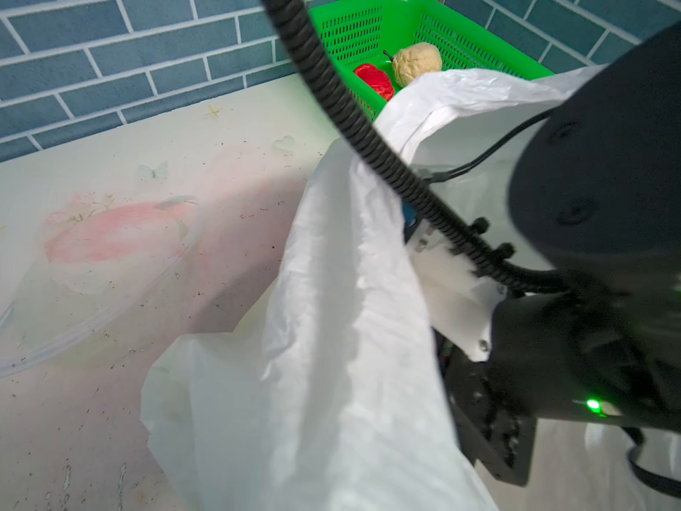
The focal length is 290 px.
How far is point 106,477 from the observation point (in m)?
0.221

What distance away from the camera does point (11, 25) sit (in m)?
0.319

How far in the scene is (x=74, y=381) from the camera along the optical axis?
254 millimetres

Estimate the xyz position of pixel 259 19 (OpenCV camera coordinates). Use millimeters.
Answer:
(-139, -369, 498)

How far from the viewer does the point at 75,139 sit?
1.393 feet

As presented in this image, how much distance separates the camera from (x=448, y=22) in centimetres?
49.1

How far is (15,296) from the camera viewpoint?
0.284m

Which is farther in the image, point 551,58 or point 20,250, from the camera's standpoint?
point 551,58

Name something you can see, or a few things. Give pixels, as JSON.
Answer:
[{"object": "plastic bag", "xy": [318, 354]}]

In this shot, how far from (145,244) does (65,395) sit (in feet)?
0.545

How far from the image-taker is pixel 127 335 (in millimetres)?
281

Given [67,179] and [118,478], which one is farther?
[67,179]

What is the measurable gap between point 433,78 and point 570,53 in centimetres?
51.2

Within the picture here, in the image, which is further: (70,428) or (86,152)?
(86,152)

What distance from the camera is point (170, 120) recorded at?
0.448m

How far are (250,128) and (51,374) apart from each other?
0.387 m

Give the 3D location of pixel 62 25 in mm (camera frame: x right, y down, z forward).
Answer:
(-344, -266, 347)

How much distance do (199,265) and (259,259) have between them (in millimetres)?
71
